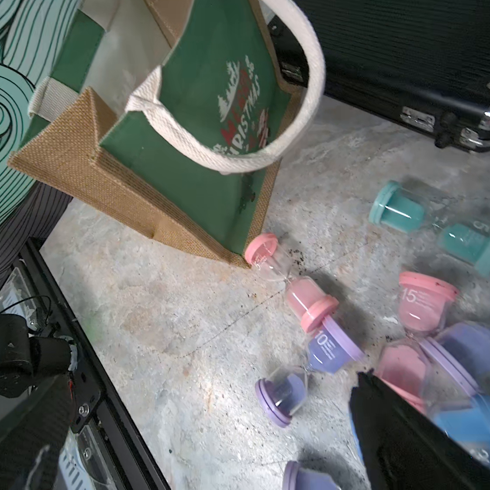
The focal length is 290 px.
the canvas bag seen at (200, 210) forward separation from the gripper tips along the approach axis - 21.0 centimetres
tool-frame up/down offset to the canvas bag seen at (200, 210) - 3.3 centimetres down
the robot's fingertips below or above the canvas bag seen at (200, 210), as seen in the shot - below
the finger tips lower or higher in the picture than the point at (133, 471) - higher
